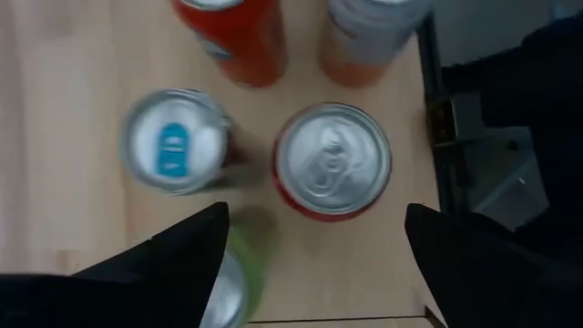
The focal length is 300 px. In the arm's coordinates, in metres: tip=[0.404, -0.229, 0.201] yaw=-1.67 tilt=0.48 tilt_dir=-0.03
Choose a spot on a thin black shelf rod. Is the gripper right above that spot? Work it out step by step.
Thin black shelf rod: at (428, 91)
Spot straight below the gripper: (316, 215)
Error right in the picture ≈ 0.125 m
Error up in the picture ≈ 0.124 m
Picture right, in the arm's axes = (cos(yaw), sin(yaw)) = (cos(-1.67), sin(-1.67)) = (-0.099, -0.995)
Picture up, in the arm's axes = (-sin(yaw), cos(yaw)) = (0.995, -0.099)
Move = error right × picture right + error up × picture up = 0.125 × (-0.099, -0.995) + 0.124 × (0.995, -0.099) = (0.111, -0.137) m
New position = tip + move = (0.404, -0.229) + (0.111, -0.137) = (0.515, -0.366) m
Distance to move = √(0.111² + (-0.137)²) = 0.176 m
Lined up (within 0.02 m)? 0.176 ≥ 0.02, so no
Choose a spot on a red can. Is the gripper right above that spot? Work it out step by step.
Red can: at (332, 162)
Spot straight below the gripper: (316, 215)
Error right in the picture ≈ 0.007 m
Error up in the picture ≈ 0.026 m
Picture right, in the arm's axes = (cos(yaw), sin(yaw)) = (cos(-1.67), sin(-1.67)) = (-0.099, -0.995)
Picture up, in the arm's axes = (-sin(yaw), cos(yaw)) = (0.995, -0.099)
Move = error right × picture right + error up × picture up = 0.007 × (-0.099, -0.995) + 0.026 × (0.995, -0.099) = (0.025, -0.010) m
New position = tip + move = (0.404, -0.229) + (0.025, -0.010) = (0.429, -0.239) m
Distance to move = √(0.025² + (-0.010)²) = 0.027 m
Lined up (within 0.02 m)? 0.027 ≥ 0.02, so no
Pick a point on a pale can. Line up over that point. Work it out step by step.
Pale can: at (373, 32)
Spot straight below the gripper: (316, 215)
Error right in the picture ≈ 0.035 m
Error up in the picture ≈ 0.105 m
Picture right, in the arm's axes = (cos(yaw), sin(yaw)) = (cos(-1.67), sin(-1.67)) = (-0.099, -0.995)
Picture up, in the arm's axes = (-sin(yaw), cos(yaw)) = (0.995, -0.099)
Move = error right × picture right + error up × picture up = 0.035 × (-0.099, -0.995) + 0.105 × (0.995, -0.099) = (0.101, -0.045) m
New position = tip + move = (0.404, -0.229) + (0.101, -0.045) = (0.505, -0.274) m
Distance to move = √(0.101² + (-0.045)²) = 0.111 m
Lined up to begin with (within 0.02 m)? 0.111 ≥ 0.02, so no
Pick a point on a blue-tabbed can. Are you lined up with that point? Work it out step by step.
Blue-tabbed can: at (173, 141)
Spot straight below the gripper: (316, 215)
Error right in the picture ≈ -0.069 m
Error up in the picture ≈ 0.035 m
Picture right, in the arm's axes = (cos(yaw), sin(yaw)) = (cos(-1.67), sin(-1.67)) = (-0.099, -0.995)
Picture up, in the arm's axes = (-sin(yaw), cos(yaw)) = (0.995, -0.099)
Move = error right × picture right + error up × picture up = -0.069 × (-0.099, -0.995) + 0.035 × (0.995, -0.099) = (0.042, 0.065) m
New position = tip + move = (0.404, -0.229) + (0.042, 0.065) = (0.446, -0.164) m
Distance to move = √(0.042² + 0.065²) = 0.077 m
Lined up (within 0.02 m)? 0.077 ≥ 0.02, so no
